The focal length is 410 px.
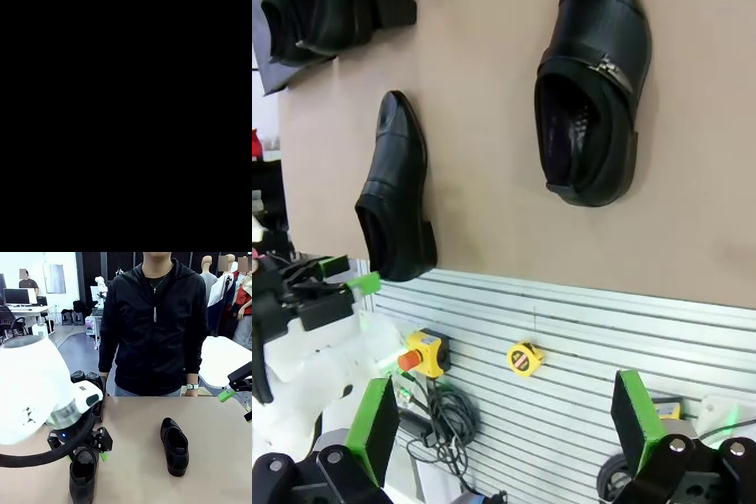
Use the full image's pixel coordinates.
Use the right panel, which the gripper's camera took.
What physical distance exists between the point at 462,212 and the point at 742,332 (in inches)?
16.36

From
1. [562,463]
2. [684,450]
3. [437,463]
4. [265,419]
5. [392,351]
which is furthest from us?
[437,463]

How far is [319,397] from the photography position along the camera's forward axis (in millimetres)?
724

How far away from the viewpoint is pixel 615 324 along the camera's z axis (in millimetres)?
597

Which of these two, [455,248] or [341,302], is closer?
[341,302]

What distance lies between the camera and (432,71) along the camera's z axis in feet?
1.746

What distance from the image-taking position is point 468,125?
1.691ft

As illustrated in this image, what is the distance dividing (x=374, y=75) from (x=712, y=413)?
740 millimetres

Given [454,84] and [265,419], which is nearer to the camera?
[454,84]

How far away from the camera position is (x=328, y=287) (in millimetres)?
428

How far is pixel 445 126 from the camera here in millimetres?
537

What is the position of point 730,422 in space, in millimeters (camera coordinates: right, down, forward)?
(328, 242, 490)

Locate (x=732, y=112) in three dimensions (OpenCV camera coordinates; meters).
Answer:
(0.213, -0.132, 0.326)

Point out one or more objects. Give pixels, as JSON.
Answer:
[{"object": "stand", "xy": [265, 57]}]

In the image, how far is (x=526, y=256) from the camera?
0.503 meters

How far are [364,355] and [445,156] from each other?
501mm

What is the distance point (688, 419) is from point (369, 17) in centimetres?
73.9

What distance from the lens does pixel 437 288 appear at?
82.3 cm
